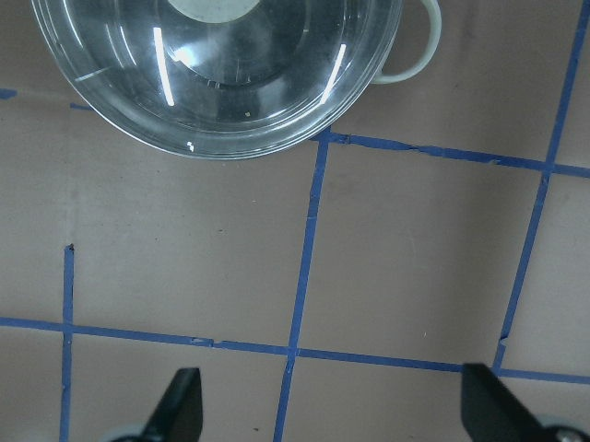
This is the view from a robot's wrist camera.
Operator: How far does the TCP still need to travel forward to reach the level of the lid @ (x=218, y=64)? No need to be exact.
Robot: Around 0.24 meters.
Operator: lateral delta fingertips to the lid @ (x=218, y=64)
No need to be exact.
Robot: 0.08 meters to the left.
